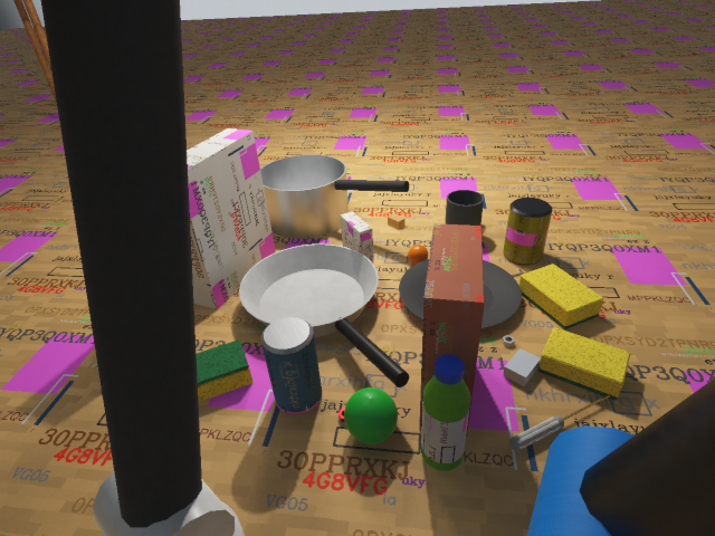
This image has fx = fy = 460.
Which of the pot at (314, 203) and the can at (292, 364) is at the front, depth-wise? Answer in a sentence. Answer: Of the pot at (314, 203) and the can at (292, 364), the one in front from the camera's view is the can.
Report the depth value at the screwdriver at (543, 429). Answer in inches. Answer in a sentence. Answer: From the look of it, the screwdriver at (543, 429) is 22.2 in from the camera.
What distance separates the sponge at (584, 363) from the camera, in inches? Answer in a sentence. Answer: The estimated depth of the sponge at (584, 363) from the camera is 24.5 in.
Please determine how far apart the pot at (314, 203) and the sponge at (584, 363) are. Answer in inches. Answer in a sentence. Answer: The Euclidean distance from the pot at (314, 203) to the sponge at (584, 363) measures 23.0 in.
depth from camera for point (174, 364)
Answer in inches. Tell me briefly. Answer: Point (174, 364) has a depth from the camera of 12.6 in.
How far from the camera would you say point (582, 185) is, in inches? Tell me briefly. Answer: The depth of point (582, 185) is 44.7 in.
